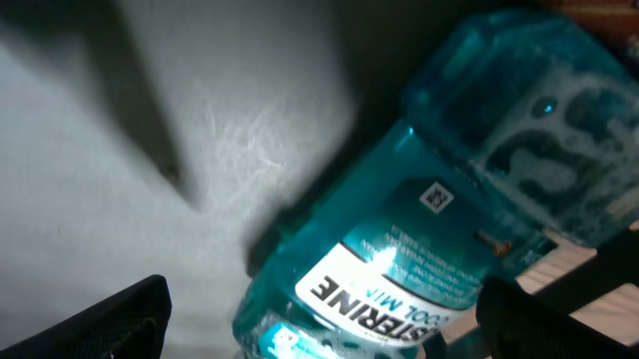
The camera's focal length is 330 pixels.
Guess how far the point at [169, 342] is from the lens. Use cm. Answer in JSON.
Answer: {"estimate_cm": 15.9}
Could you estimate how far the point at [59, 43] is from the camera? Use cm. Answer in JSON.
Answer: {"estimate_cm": 8.1}
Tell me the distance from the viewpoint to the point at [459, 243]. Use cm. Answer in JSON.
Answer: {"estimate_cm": 8.8}
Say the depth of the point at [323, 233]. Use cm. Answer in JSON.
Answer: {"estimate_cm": 9.3}
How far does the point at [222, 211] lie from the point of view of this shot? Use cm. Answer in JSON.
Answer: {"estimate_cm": 11.5}
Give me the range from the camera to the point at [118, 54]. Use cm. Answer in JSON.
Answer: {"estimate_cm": 8.4}
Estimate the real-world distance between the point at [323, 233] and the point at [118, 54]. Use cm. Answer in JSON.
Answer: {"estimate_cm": 7.3}
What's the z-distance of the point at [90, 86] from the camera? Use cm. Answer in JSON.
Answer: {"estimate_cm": 8.8}
